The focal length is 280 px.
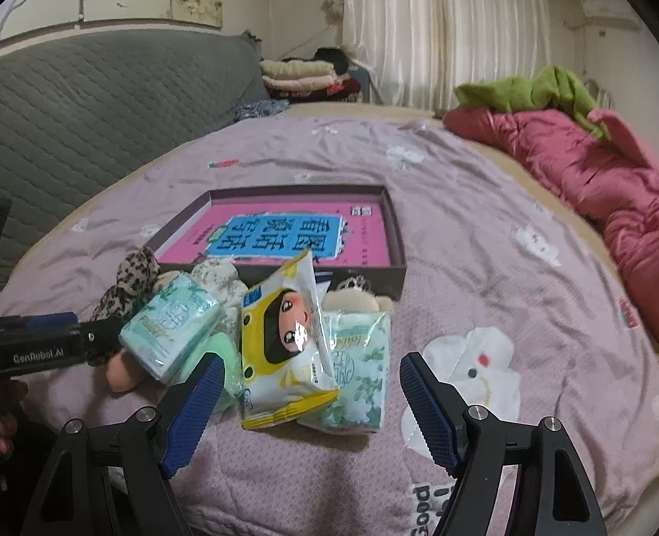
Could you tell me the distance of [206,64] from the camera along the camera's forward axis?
0.973 metres

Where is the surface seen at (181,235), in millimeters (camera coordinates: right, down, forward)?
(-215, -49, 365)

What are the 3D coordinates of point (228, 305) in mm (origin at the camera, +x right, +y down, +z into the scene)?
(-89, 33, 234)

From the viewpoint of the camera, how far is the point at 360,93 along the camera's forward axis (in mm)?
2174

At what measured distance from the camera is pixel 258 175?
21.20 inches

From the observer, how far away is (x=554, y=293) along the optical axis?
25.6cm

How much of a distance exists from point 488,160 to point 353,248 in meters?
0.564

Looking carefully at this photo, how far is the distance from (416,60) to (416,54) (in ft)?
0.194

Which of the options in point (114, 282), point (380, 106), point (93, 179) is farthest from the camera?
point (380, 106)

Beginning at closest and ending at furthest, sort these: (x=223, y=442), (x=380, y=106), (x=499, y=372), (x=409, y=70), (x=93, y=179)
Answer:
(x=223, y=442)
(x=499, y=372)
(x=93, y=179)
(x=380, y=106)
(x=409, y=70)

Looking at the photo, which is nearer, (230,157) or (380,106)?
(230,157)

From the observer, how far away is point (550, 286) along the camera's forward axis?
0.869 ft

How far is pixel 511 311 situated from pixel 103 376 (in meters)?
0.405

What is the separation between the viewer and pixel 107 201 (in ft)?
1.584

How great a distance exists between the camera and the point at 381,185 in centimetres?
41.9

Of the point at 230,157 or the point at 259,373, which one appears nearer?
the point at 259,373

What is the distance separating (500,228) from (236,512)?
46.0cm

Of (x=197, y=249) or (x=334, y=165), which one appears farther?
(x=334, y=165)

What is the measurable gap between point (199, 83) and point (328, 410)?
4.439ft

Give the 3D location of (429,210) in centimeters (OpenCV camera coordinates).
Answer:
(15.1, -8.7, 39.8)

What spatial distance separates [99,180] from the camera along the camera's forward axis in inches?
22.14

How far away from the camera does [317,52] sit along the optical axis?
7.048ft

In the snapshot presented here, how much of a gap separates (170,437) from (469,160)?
0.725 meters
